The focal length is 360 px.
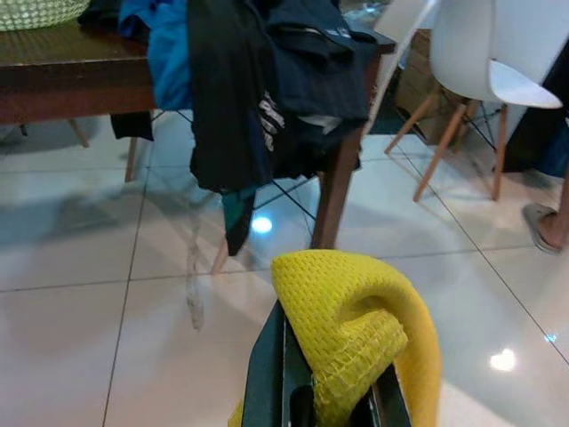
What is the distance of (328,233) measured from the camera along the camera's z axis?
2.608 ft

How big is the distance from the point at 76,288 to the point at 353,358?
109.6 centimetres

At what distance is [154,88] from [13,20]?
186 millimetres

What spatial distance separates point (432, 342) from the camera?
10.4 centimetres

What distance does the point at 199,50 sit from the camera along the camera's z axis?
0.408m

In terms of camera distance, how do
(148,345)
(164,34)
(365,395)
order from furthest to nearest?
(148,345)
(164,34)
(365,395)

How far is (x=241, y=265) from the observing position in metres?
1.075

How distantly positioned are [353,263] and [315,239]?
0.755m

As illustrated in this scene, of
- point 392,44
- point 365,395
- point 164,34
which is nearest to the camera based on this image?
point 365,395

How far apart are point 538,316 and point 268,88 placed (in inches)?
40.55

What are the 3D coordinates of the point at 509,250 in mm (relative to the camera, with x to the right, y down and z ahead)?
(740, 127, 1207)

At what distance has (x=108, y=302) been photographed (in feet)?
3.134

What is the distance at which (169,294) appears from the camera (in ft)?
3.234

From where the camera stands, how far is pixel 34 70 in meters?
0.394

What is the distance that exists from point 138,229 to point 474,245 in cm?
110.3

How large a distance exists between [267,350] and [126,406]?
2.858ft

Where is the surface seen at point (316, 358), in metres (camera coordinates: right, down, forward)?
(0.006, 0.028, 0.069)

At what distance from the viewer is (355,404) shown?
2.70 inches

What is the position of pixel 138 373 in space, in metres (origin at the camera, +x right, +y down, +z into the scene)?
(-0.343, 0.369, 0.830)

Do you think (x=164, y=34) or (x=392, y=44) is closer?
(x=164, y=34)

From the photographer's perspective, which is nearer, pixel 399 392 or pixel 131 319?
pixel 399 392

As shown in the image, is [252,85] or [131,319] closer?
[252,85]

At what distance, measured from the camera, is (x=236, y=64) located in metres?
0.417
